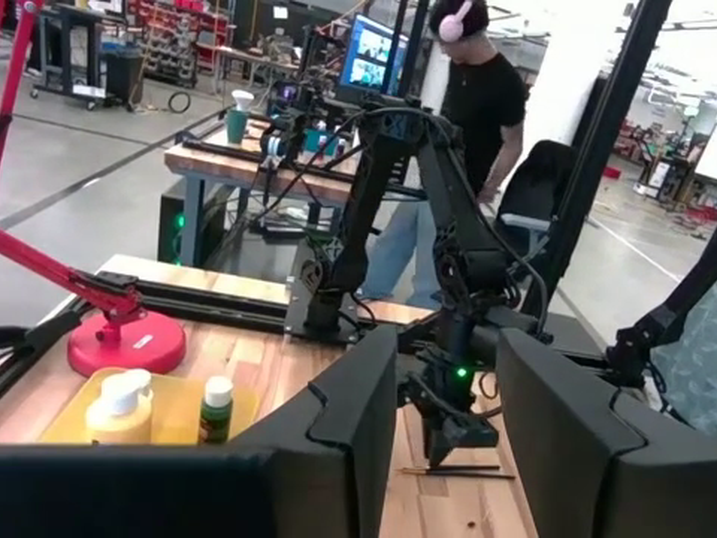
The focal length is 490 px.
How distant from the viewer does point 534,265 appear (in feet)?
2.651

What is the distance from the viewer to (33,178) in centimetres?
339.8

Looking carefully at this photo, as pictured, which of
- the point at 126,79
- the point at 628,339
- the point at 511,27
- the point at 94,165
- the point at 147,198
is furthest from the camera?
the point at 126,79

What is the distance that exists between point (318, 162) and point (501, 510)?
1.653 metres

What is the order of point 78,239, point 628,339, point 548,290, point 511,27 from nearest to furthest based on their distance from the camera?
1. point 548,290
2. point 628,339
3. point 78,239
4. point 511,27

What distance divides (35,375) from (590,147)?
83.5 centimetres

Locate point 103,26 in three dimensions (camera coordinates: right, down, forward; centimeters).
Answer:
(-261.2, -250.8, 525.7)

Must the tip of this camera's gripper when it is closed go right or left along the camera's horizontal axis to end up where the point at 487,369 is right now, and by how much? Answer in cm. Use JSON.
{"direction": "right", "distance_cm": 12.7}

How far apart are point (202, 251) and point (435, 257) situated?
1.816 metres

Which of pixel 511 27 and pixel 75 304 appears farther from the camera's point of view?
pixel 511 27

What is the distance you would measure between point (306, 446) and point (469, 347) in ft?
1.662

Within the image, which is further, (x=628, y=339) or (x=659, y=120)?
(x=659, y=120)

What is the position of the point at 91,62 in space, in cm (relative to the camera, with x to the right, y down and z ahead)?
(-272.2, -212.8, 524.3)

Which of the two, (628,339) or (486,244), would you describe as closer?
(486,244)

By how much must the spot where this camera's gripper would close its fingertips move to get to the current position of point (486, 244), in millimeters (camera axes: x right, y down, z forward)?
(129, -49, 448)

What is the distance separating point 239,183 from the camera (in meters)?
1.777

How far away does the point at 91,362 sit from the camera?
654mm

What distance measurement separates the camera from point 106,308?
66.4cm

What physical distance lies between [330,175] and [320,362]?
1265 millimetres

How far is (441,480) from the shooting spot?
61.1 cm

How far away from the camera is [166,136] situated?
4.983 metres

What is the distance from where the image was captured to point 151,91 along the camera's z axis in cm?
583.7

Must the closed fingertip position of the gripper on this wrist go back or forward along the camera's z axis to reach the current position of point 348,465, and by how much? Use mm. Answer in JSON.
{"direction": "back", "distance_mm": 49}

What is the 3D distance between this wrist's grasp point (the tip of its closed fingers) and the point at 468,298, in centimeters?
43.5

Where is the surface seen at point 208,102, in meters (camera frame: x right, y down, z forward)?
(-1.723, -1.933, 5.809)

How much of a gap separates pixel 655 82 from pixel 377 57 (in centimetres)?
338.1

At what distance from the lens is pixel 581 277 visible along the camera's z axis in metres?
3.791
